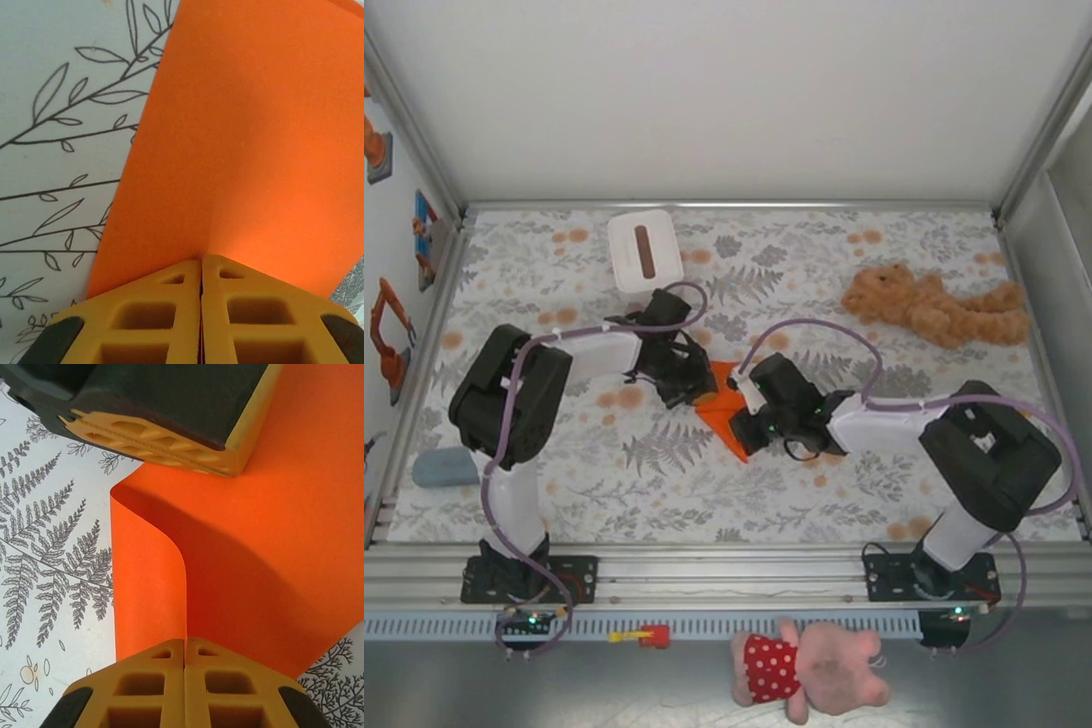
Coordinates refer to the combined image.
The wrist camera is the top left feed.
The arm's lateral step to align the jaws with the paper near <292, 117> is 1.9cm to the right.
